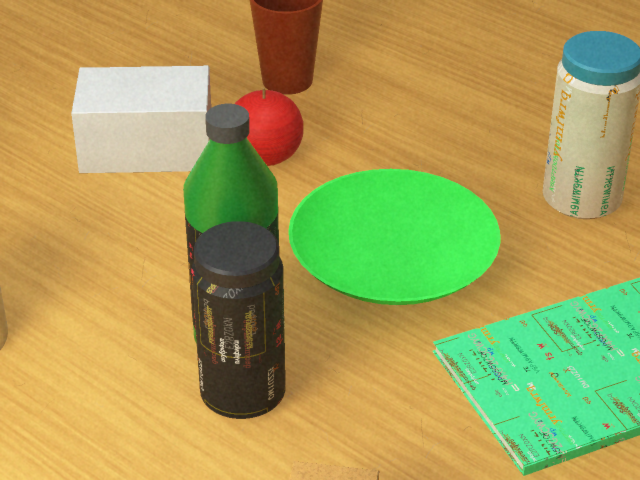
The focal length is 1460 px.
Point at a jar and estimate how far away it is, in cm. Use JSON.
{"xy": [592, 124], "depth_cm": 116.5}
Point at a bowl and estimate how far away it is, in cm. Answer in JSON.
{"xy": [394, 236], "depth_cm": 120.8}
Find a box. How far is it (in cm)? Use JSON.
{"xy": [140, 118], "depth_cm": 124.7}
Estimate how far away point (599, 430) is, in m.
1.028
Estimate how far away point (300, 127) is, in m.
1.270
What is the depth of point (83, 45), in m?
1.449
